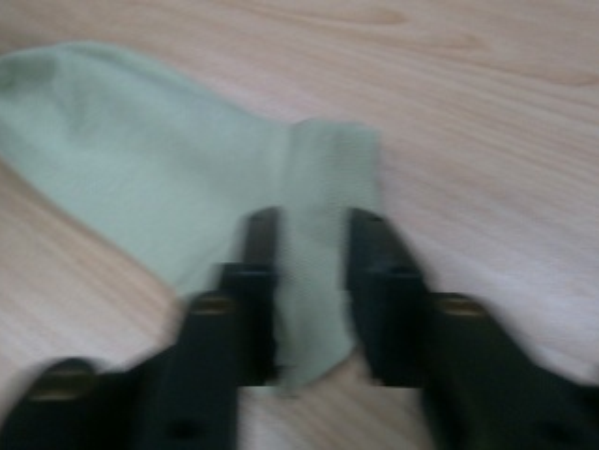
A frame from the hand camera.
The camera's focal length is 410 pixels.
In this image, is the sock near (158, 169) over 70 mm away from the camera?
yes

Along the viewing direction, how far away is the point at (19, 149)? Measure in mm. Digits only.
176

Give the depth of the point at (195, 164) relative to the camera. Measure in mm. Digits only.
167

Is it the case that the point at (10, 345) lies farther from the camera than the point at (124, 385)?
yes

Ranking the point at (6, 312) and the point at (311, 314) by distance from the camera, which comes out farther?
point at (6, 312)

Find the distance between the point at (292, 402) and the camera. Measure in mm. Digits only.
136

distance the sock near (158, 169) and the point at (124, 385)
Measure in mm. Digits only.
122

